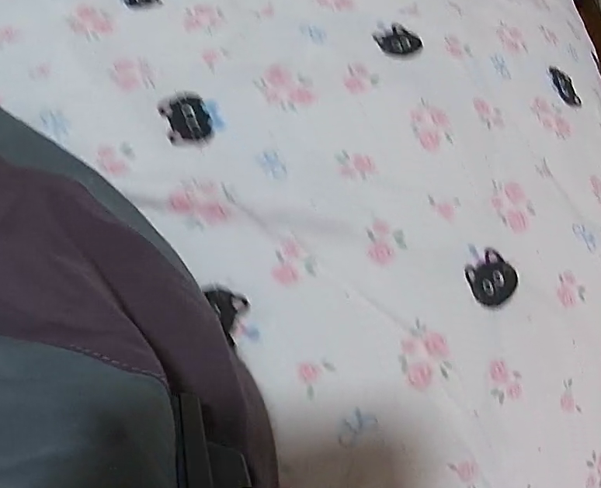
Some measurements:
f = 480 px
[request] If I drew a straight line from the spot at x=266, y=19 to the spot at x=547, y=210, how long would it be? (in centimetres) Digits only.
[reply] 20.4
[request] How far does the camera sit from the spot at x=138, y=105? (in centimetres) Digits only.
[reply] 24.3
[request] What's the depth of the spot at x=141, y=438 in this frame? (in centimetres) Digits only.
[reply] 9.7
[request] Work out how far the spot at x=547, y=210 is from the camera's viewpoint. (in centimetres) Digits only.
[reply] 25.4
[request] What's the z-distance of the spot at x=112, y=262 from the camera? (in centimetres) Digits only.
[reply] 16.4
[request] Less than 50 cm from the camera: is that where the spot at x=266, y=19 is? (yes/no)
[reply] yes
